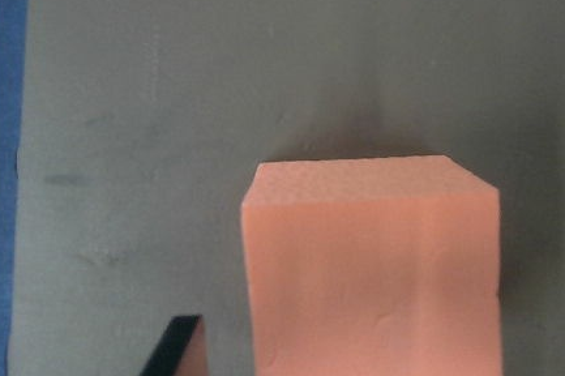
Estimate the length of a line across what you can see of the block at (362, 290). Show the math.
Actual size ~ 5.6 cm
Opposite edges: (248, 294), (499, 286)
Apparent size = sqrt((499 - 248)**2 + (294 - 286)**2) = 251 px
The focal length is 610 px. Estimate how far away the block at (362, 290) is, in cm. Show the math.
Distance = focal length * actual size / apparent size = 610 * 5.6 / 251 = 13.6 cm
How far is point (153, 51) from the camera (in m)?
0.186
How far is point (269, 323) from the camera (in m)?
0.135
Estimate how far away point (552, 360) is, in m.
0.201
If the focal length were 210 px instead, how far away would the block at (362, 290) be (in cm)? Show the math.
Distance = focal length * actual size / apparent size = 210 * 5.6 / 251 = 4.7 cm
